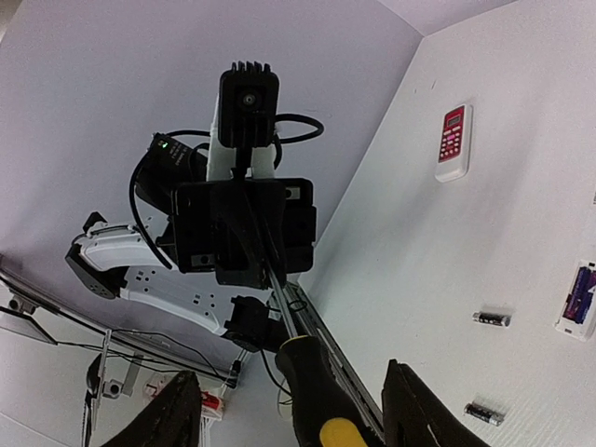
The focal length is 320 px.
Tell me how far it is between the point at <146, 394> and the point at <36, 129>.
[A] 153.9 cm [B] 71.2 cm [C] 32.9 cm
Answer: B
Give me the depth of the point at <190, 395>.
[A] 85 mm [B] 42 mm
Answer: A
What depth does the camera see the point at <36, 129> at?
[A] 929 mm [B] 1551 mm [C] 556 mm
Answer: C
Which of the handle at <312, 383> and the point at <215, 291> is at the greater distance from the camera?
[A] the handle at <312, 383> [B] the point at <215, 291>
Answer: B
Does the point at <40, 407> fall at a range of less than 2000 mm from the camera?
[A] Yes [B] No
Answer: A
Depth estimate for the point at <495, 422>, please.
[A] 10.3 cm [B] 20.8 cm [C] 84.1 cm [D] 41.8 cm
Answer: B
